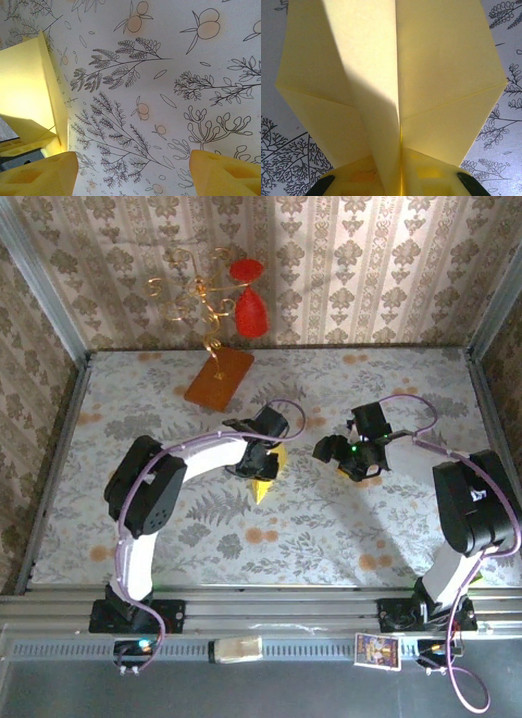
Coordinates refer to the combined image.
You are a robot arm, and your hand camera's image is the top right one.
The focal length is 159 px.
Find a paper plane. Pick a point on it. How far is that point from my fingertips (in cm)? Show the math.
Where the fingertips would meet: pixel (396, 156), depth ≈ 9.4 cm
Paper plane: pixel (440, 73), depth ≈ 8.6 cm
Forward = object depth - fingertip depth = 8.6 - 9.4 = -0.8 cm
Right of the fingertips ≈ 2.4 cm
Down from the fingertips ≈ -4.8 cm
Total distance = sqrt(forward^2 + right^2 + down^2) = sqrt((-0.8)^2 + 2.4^2 + (-4.8)^2) = 5.4 cm
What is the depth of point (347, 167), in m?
0.07
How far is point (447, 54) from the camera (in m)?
0.08
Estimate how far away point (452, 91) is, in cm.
8.8
